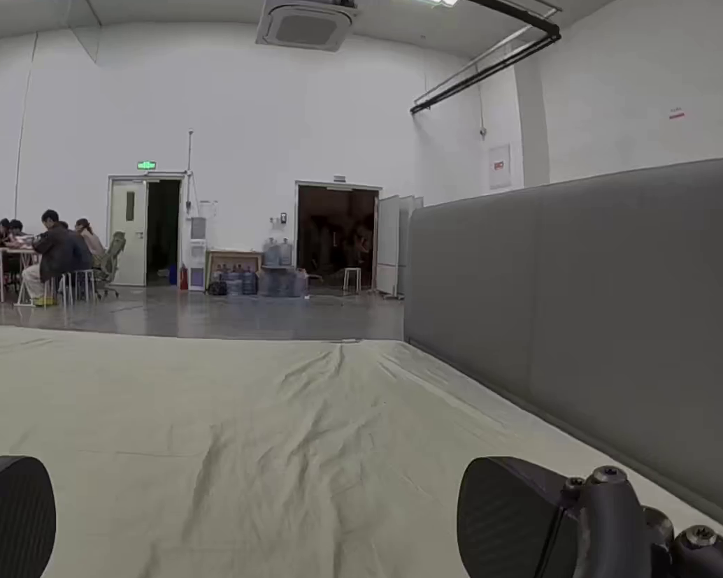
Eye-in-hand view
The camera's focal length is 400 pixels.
Relative to the spot at column 119, row 490, how far back does the spot at column 526, row 189 sit? Round it.
Answer:
46 centimeters
Which is nearer to us in this shot, the spot at column 266, row 3 or the spot at column 261, row 184?
Answer:
the spot at column 266, row 3
How far does the camera sit from the spot at column 380, row 293? Round it.
Answer:
780 centimeters
How far does the camera sit from the spot at column 56, row 406? Round it.
Answer:
62 centimeters
Work out how far the spot at column 435, row 425 is from the camera's viewpoint. Round it.
Answer:
79 centimeters
How far does the spot at column 526, row 189 sit from the spot at column 56, row 406? Round it.
Answer:
115 centimeters
